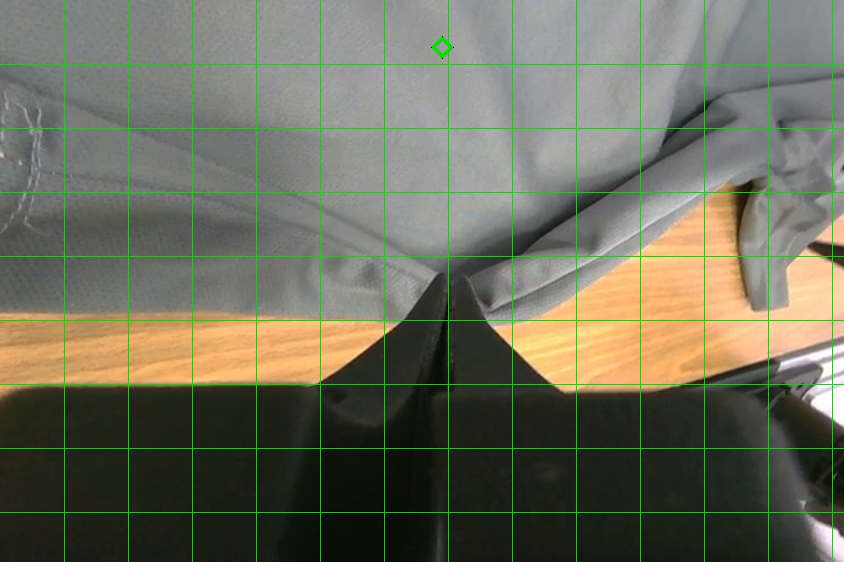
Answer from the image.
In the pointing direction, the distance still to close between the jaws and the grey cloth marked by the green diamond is 71mm.
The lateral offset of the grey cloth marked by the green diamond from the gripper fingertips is 3mm to the left.
